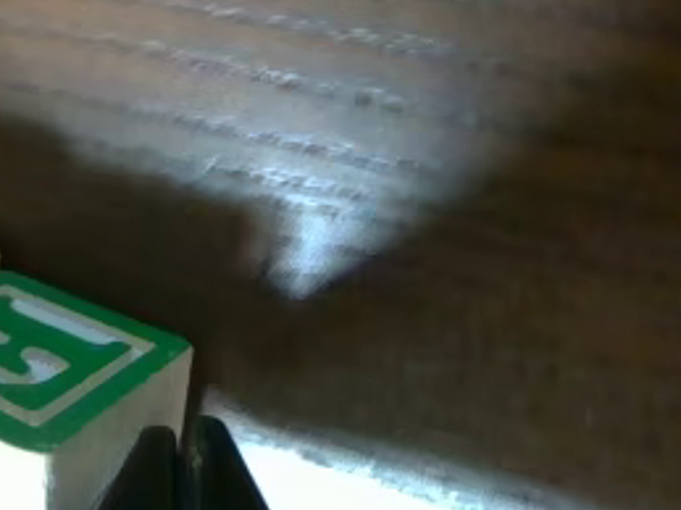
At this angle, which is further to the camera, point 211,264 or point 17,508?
point 211,264

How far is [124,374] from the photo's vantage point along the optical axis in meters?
0.092

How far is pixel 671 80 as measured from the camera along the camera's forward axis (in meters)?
0.084

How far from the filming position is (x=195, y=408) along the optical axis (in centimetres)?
10.7

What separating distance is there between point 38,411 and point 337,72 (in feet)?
0.153

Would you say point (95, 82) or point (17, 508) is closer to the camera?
point (17, 508)

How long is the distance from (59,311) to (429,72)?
0.169 feet

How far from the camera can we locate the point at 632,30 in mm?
83

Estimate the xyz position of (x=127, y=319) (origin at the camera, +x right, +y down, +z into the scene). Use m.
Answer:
(-0.026, 0.008, 0.103)

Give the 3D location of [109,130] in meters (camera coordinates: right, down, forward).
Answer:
(-0.028, -0.015, 0.100)

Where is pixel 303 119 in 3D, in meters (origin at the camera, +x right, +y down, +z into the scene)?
(-0.004, -0.015, 0.093)

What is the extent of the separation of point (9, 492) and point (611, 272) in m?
0.061

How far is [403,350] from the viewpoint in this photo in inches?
3.85

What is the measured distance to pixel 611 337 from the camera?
0.300 feet

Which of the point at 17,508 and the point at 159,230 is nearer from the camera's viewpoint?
the point at 17,508

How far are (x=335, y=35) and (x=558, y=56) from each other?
0.072 ft

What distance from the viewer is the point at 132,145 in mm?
100

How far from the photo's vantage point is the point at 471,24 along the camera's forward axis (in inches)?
3.39

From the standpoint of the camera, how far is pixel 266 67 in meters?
0.093

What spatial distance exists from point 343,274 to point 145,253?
2.5cm

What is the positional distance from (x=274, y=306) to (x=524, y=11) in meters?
0.042
